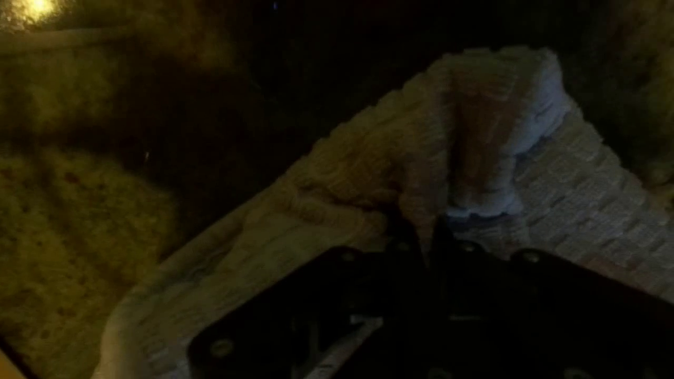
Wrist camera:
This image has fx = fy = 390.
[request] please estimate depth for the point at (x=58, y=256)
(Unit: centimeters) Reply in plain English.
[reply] The point at (x=58, y=256) sits 18.9 cm from the camera.
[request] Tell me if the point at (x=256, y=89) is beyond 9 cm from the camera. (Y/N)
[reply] Y.
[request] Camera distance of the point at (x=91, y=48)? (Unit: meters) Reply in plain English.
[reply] Measured from the camera, the point at (x=91, y=48) is 0.151 m away.
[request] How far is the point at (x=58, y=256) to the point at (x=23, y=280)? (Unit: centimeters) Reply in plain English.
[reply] The segment joining the point at (x=58, y=256) and the point at (x=23, y=280) has a length of 2.5 cm.
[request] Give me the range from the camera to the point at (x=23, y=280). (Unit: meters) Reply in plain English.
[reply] The camera sees the point at (x=23, y=280) at a depth of 0.194 m.
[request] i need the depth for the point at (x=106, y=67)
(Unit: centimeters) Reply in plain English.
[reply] The point at (x=106, y=67) lies at roughly 15.4 cm from the camera.
